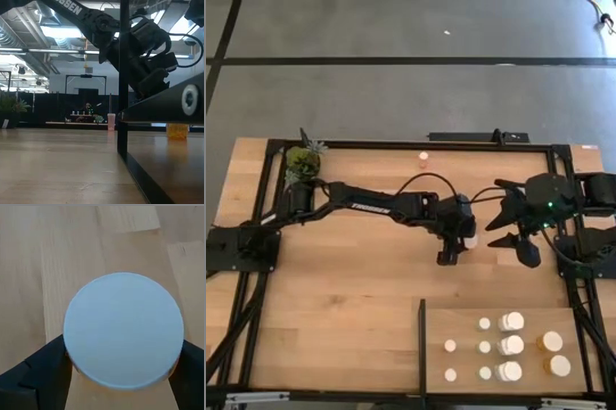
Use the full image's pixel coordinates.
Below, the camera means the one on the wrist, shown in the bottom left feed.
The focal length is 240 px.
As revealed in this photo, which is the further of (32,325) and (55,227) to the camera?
(55,227)

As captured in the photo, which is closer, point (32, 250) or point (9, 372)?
point (9, 372)

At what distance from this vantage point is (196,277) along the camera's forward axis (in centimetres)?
16.1

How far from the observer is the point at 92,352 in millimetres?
85

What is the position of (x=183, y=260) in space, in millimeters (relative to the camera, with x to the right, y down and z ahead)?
(57, -33, 165)

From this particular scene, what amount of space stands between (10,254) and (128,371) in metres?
0.129

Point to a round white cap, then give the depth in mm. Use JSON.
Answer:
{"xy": [124, 329], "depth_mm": 88}

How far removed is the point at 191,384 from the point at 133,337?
0.026m

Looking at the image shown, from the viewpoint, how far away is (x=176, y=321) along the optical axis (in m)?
0.087

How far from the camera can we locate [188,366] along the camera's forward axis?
8.4 centimetres

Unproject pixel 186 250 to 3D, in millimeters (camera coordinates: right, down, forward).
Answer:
(60, -42, 168)

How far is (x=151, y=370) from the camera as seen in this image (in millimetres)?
83

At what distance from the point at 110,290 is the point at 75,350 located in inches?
1.06

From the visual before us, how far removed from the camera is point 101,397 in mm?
137

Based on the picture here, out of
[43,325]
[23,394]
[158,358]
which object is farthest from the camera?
[43,325]

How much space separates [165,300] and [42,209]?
13.6 centimetres

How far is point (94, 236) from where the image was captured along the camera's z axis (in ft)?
0.566

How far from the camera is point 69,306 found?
0.303 ft
